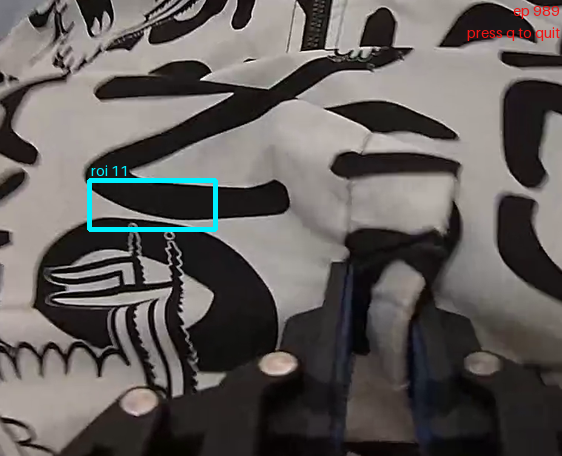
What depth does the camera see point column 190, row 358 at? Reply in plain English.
Relative to the camera, point column 190, row 358 sits at a depth of 139 millimetres.

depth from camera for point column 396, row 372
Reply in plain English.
Looking through the camera, point column 396, row 372 is about 110 millimetres away.

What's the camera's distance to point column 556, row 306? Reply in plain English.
From the lens, point column 556, row 306 is about 109 millimetres away.

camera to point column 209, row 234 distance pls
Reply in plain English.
The range from the camera to point column 209, row 234 is 154 millimetres.

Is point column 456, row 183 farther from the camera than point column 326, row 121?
Nope

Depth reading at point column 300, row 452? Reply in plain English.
In this image, the depth of point column 300, row 452 is roughly 75 millimetres.

